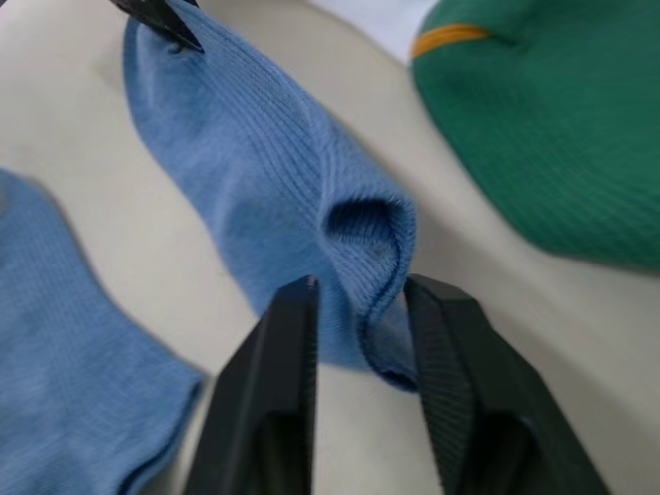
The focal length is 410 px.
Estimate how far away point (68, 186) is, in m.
0.20
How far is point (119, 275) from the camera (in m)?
0.17
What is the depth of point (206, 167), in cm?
16.8
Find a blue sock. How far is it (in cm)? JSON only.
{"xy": [294, 203], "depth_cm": 14.5}
